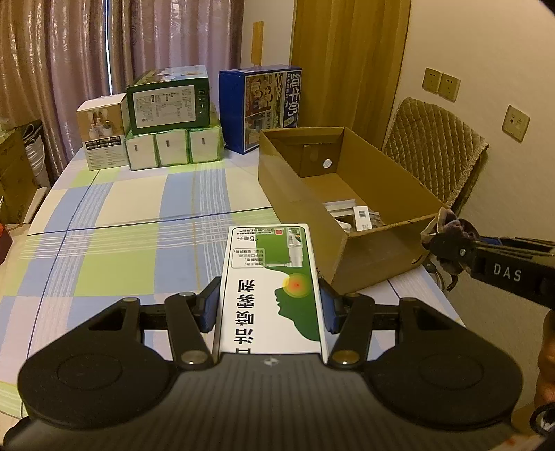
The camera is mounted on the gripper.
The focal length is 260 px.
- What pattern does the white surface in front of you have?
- It has thin, dark parallel stripes.
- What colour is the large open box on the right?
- The large open box is brown.
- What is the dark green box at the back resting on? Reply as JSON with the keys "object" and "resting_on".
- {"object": "dark green box", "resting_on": "light green and white boxes"}
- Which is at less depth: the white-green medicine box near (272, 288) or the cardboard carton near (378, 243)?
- The white-green medicine box
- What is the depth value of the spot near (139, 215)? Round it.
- About 49cm
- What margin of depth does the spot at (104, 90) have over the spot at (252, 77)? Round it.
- About 60cm
